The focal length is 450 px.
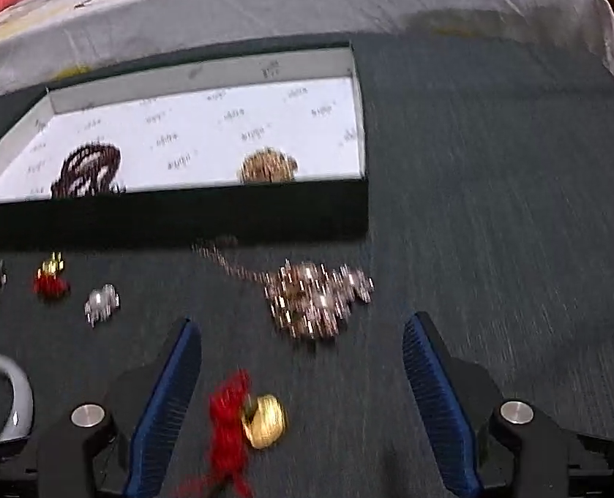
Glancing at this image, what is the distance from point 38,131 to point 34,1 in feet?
3.58

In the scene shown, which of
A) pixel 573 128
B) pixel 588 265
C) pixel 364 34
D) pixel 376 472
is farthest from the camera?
pixel 364 34

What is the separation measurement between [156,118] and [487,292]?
1.017 ft

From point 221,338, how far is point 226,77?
10.96 inches

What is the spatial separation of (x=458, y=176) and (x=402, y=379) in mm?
145

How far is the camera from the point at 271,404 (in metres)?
0.17

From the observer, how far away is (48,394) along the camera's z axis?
18.3 cm

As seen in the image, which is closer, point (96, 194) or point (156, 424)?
point (156, 424)

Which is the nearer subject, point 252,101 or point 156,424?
point 156,424

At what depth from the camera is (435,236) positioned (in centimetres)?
23.3

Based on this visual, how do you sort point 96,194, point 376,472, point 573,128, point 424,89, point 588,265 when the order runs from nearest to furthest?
point 376,472 < point 588,265 < point 96,194 < point 573,128 < point 424,89

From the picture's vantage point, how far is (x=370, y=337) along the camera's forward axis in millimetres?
194

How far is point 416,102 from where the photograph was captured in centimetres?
34.1

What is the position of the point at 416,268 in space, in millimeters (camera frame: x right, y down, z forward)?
(54, 10, 219)

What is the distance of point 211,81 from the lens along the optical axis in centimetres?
39.5

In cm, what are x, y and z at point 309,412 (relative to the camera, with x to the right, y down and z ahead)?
(0.1, 6.5, 17.1)

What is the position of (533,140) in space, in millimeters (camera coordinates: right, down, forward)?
(163, -76, 287)

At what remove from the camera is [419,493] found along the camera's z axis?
0.14 metres

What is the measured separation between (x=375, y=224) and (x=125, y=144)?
0.23 m

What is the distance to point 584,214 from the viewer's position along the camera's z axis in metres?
0.23

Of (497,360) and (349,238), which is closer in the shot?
(497,360)

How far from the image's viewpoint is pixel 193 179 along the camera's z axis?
29.4 cm

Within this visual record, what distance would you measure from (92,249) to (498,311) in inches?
9.08
